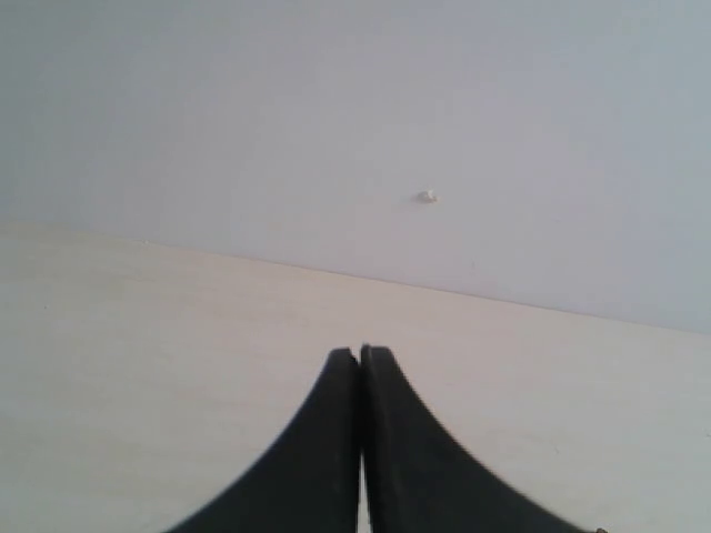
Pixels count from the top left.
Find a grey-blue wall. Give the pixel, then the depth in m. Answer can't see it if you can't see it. (279, 100), 0.660 m
